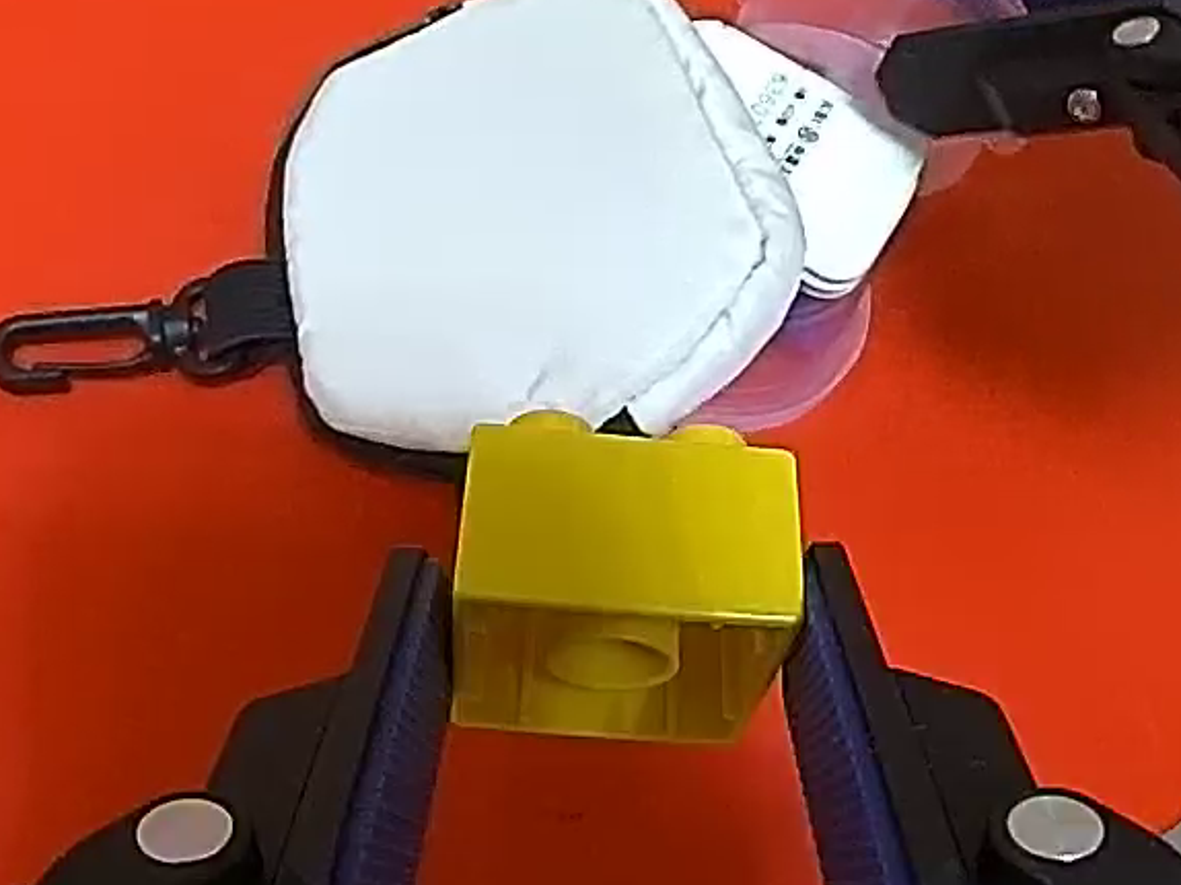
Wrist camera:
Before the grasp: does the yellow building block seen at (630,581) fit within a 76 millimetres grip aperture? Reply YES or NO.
YES

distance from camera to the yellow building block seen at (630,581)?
~111 millimetres

